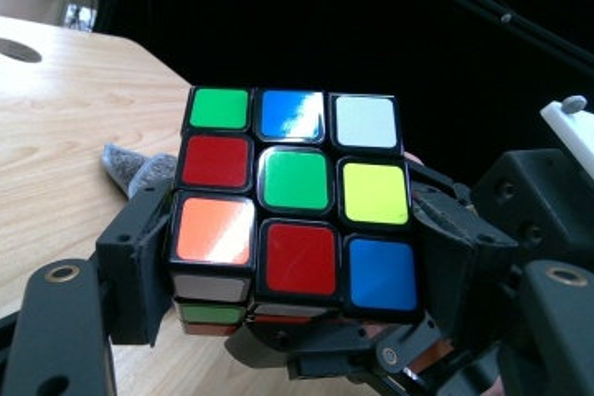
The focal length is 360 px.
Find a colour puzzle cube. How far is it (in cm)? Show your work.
Location: (291, 251)
Opposite edges: (172, 213), (409, 197)
Span in the image = sqrt((409 - 172)^2 + (213 - 197)^2) = 238 px
Physical span ≈ 5.8 cm
Depth = focal length * physical span / span in the image = 360 * 5.8 / 238 = 8.8 cm
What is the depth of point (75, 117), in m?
0.342
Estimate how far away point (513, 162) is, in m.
0.140
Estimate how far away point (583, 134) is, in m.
0.125
